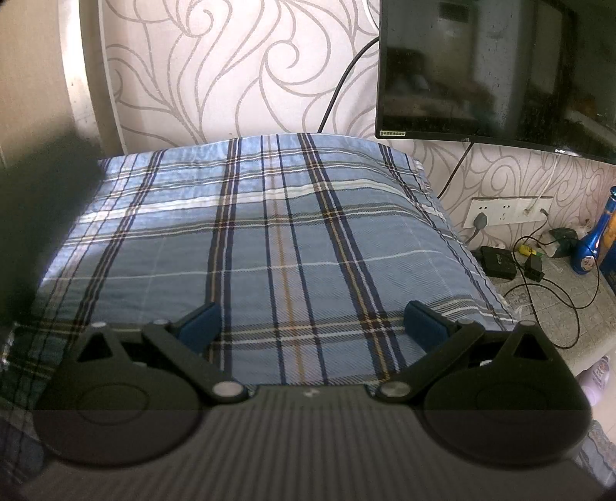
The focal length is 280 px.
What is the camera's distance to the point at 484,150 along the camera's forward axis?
52.2 cm

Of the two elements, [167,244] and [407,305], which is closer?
[407,305]

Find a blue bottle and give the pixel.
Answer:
(594, 239)

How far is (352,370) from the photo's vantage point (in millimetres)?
125

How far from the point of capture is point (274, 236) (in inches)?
8.07

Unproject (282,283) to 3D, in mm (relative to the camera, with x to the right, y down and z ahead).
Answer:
(-18, 28, 170)

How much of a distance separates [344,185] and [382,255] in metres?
0.091

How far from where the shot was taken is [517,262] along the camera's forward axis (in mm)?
674

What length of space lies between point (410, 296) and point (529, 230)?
80.0 cm

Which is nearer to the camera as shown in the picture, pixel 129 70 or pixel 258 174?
pixel 258 174

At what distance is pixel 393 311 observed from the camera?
0.153 m

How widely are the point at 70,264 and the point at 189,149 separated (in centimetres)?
20.6

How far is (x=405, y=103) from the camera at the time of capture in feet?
1.240

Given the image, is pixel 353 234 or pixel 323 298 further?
pixel 353 234

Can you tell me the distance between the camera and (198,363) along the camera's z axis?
0.065 m

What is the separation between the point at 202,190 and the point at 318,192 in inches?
4.51

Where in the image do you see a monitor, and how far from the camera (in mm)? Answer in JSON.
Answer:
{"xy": [496, 69], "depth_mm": 339}

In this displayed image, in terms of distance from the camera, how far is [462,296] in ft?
0.516

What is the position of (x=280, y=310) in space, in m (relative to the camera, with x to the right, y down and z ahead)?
(-0.018, 0.041, 0.155)
